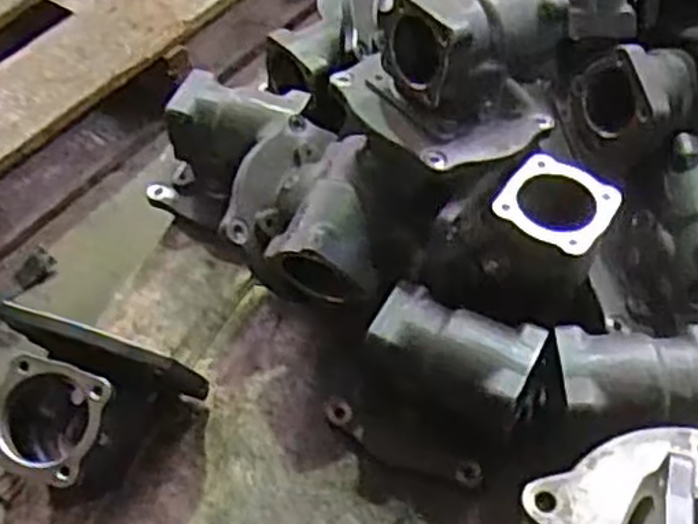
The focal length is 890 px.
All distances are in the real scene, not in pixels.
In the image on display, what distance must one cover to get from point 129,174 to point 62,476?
60.9cm

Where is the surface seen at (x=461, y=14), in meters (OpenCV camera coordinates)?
(0.082, -0.181, 0.651)

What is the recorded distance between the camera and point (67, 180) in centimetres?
114.4

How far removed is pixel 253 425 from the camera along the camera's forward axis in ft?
2.46

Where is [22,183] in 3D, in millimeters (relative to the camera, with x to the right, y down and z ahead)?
(-403, -97, 1100)

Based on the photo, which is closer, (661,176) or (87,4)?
(661,176)

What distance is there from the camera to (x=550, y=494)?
0.55m

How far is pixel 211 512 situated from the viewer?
703 mm

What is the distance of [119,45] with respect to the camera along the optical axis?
111.6 cm

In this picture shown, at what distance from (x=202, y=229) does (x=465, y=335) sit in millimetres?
317

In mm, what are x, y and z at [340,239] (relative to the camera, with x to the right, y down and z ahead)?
(-6, -18, 698)

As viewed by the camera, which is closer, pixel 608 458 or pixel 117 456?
pixel 608 458

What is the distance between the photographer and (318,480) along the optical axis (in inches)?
28.24

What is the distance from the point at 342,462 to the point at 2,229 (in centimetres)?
56.8

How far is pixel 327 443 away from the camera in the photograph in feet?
2.42

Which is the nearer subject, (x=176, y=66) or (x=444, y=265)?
(x=444, y=265)

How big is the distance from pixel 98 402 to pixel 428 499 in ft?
0.87

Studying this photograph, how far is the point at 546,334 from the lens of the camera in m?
0.67

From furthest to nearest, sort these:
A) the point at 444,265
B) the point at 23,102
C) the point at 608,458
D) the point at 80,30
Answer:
the point at 80,30 → the point at 23,102 → the point at 444,265 → the point at 608,458

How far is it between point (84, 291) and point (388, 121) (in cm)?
51.5

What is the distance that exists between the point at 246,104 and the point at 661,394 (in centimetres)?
44.0

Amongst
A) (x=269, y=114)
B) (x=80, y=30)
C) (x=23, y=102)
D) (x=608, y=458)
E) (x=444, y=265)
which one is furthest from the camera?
(x=80, y=30)

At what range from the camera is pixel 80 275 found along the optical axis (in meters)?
1.06
